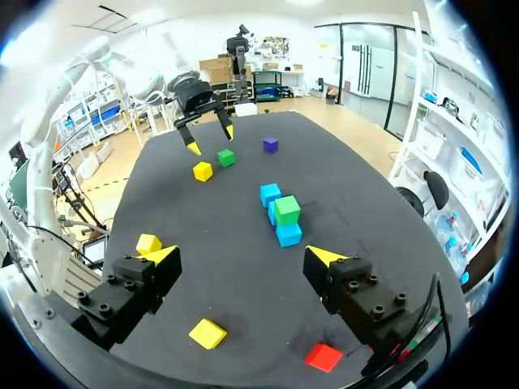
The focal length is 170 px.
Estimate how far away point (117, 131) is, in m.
2.888
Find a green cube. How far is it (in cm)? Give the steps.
Location: (287, 210)
Opposite edges: (284, 198), (290, 224)
Size in pixels = √((290 - 284)² + (224 - 198)²) = 27 px
Real size ≈ 3.9 cm
Distance from the camera = focal length · real size / size in pixels = 170 · 3.9 / 27 = 24.6 cm
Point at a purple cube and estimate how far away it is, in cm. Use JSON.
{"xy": [271, 143], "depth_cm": 43.7}
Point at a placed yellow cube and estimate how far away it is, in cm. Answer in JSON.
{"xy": [148, 243], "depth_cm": 22.6}
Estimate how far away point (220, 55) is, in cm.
287.4
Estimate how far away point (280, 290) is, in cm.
19.8
